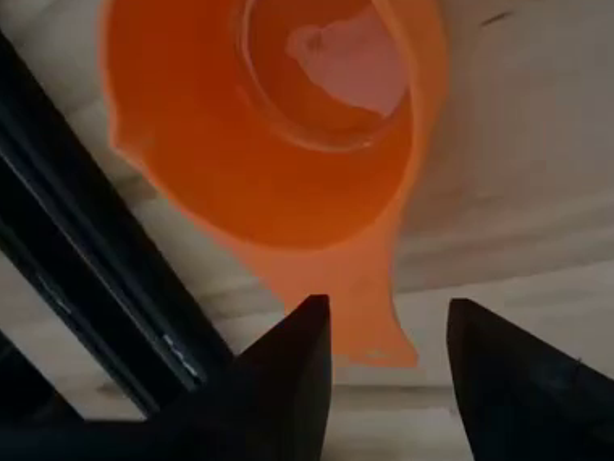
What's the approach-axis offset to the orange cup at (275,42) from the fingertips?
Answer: About 8.1 centimetres, forward only.
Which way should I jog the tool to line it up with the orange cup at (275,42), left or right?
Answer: I'm going with left.
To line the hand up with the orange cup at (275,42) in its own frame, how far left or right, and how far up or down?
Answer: It's 3.5 centimetres left and 5.6 centimetres up.
